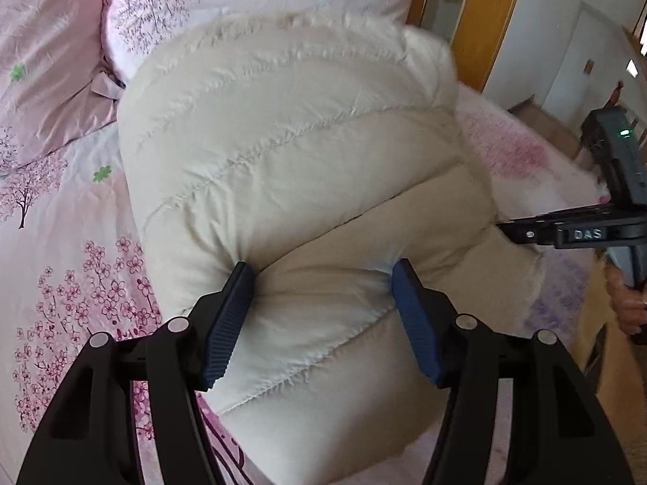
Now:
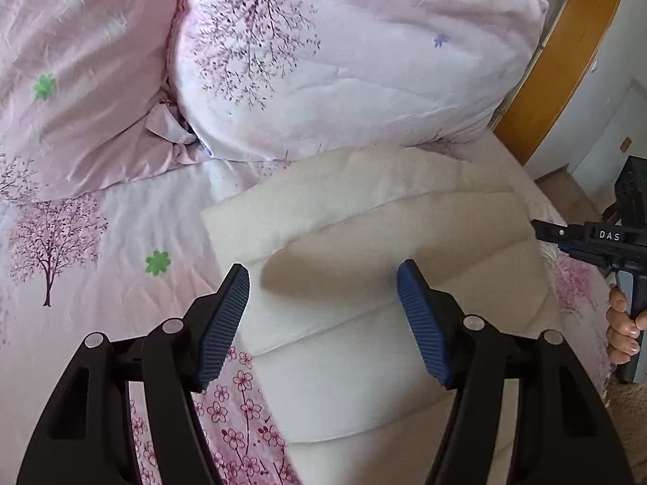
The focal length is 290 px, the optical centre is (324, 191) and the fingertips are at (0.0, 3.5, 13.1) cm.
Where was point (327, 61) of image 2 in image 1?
[210, 5]
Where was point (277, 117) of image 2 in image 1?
[182, 55]
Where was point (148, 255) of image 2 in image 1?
[95, 171]
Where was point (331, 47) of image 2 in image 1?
out of view
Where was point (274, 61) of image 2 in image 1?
[172, 15]
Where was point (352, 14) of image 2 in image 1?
out of view
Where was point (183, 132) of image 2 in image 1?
[119, 89]
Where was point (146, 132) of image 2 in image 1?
[92, 94]
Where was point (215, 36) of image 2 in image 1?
[129, 12]
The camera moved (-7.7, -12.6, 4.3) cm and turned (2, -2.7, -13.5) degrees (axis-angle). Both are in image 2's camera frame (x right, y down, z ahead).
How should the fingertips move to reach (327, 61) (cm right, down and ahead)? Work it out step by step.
Match in image 1: (210, 5)
Lens distortion: too large to triangulate
Estimated depth ≈ 26.7 cm
Right of the camera ≈ 0.2 cm
Down from the camera ≈ -12.9 cm
Offset = (right, down, depth) - fingertips = (0.2, -12.9, 26.7) - (0.0, 3.5, 13.1) = (0.2, -16.4, 13.6) cm
Between the fingers? no
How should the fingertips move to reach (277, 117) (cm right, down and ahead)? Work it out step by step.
Match in image 1: (182, 55)
Lens distortion: too large to triangulate
Estimated depth ≈ 29.3 cm
Right of the camera ≈ -4.9 cm
Down from the camera ≈ -7.8 cm
Offset = (right, down, depth) - fingertips = (-4.9, -7.8, 29.3) - (0.0, 3.5, 13.1) = (-4.9, -11.3, 16.2) cm
Between the fingers? no
